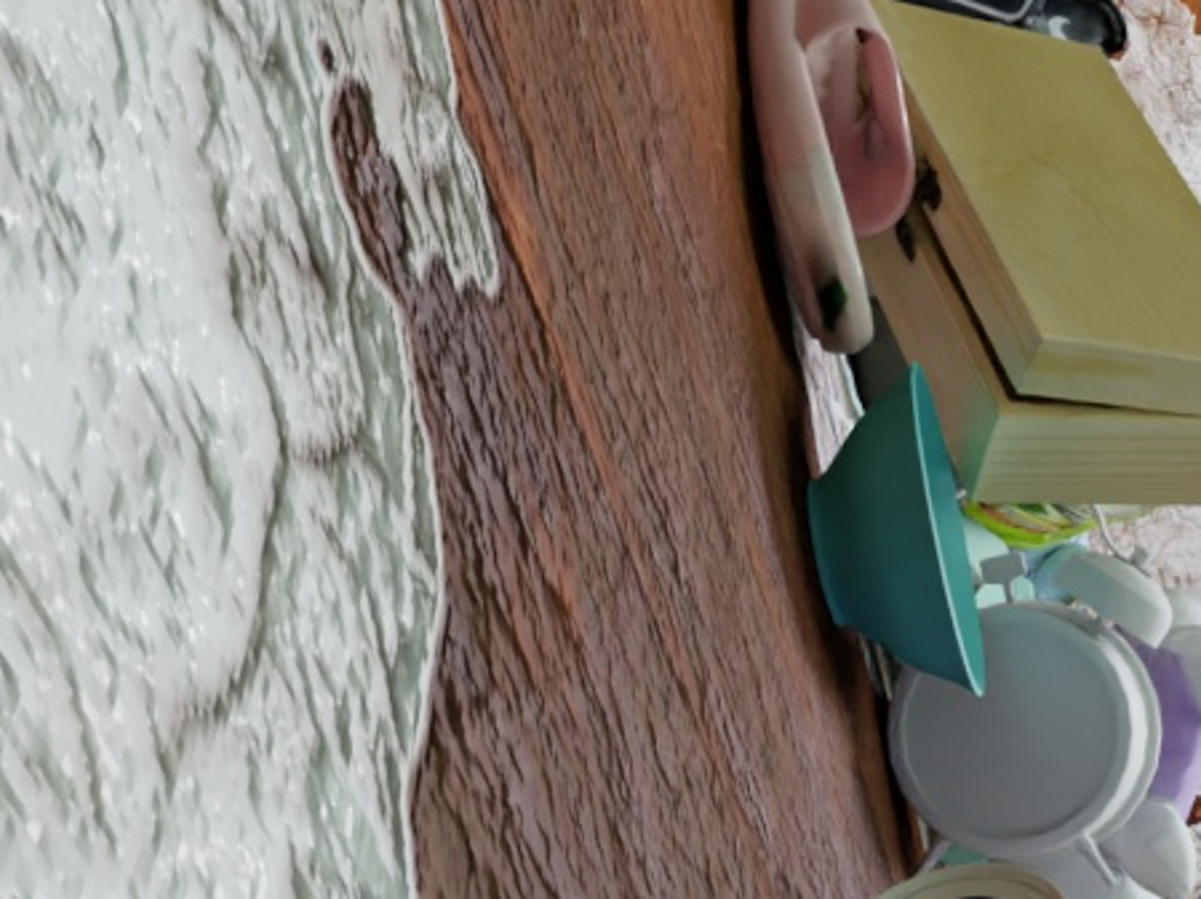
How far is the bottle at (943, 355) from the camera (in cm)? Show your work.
Edge pixels: (940, 264), (955, 486)
Real size ≈ 9.8 cm
Apparent size = √((955 - 940)² + (486 - 264)²) = 223 px
Focal length ≈ 2450 px
Distance = focal length · real size / apparent size = 2450 · 9.8 / 223 = 107.7 cm
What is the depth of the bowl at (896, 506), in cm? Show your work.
Edge pixels: (902, 361), (950, 682)
Real size ≈ 11.6 cm
Apparent size = √((950 - 902)² + (682 - 361)²) = 325 px
Distance = focal length · real size / apparent size = 2450 · 11.6 / 325 = 87.4 cm
